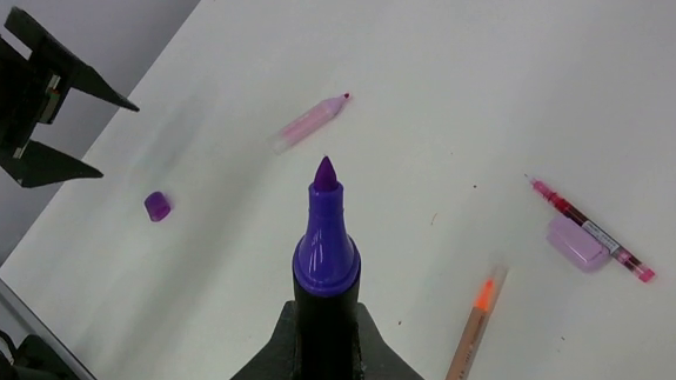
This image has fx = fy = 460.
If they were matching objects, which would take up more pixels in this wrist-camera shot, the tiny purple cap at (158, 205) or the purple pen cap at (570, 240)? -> the purple pen cap
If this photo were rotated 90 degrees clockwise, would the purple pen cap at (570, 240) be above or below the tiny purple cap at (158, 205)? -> below
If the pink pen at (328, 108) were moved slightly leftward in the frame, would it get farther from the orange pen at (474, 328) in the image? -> yes
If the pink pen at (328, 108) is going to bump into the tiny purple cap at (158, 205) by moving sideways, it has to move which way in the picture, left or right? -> left
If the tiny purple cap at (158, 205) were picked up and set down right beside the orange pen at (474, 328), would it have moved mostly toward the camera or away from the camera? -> toward the camera
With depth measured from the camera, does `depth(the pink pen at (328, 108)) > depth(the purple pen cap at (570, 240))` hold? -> yes
